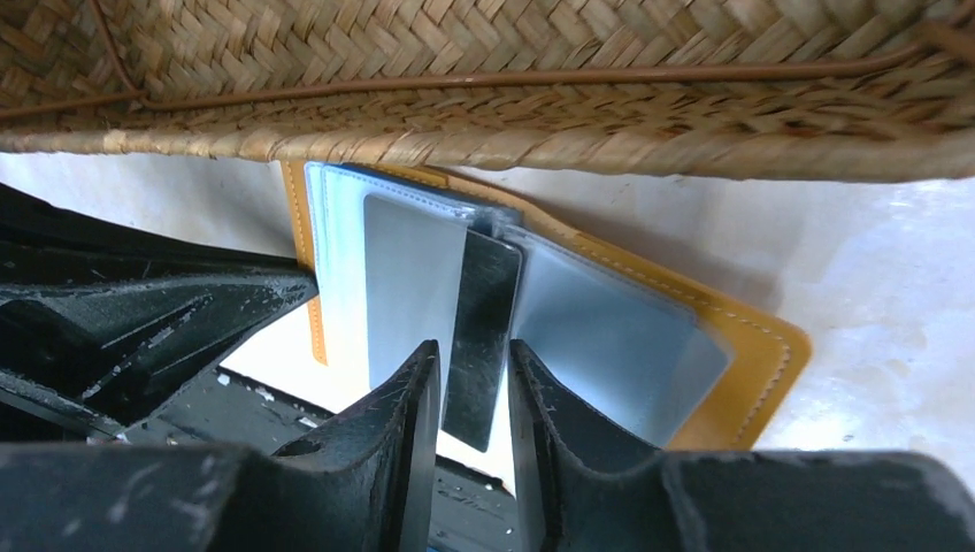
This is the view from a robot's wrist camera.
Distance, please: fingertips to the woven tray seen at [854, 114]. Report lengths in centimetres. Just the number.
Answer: 10.9
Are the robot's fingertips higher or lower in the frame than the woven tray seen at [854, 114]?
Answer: lower
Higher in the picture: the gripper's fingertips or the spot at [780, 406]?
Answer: the gripper's fingertips
